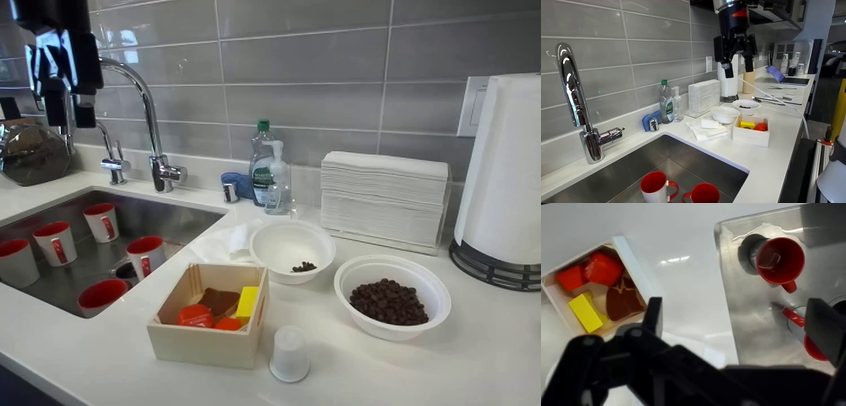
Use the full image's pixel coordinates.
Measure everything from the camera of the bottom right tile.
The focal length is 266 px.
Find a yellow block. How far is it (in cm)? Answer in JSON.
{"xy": [586, 313], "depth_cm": 42.3}
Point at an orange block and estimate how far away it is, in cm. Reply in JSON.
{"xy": [572, 278], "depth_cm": 41.1}
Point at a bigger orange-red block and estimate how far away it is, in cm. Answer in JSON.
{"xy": [604, 268], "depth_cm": 39.6}
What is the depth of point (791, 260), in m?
0.532
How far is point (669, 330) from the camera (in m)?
0.464
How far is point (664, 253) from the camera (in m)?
0.442
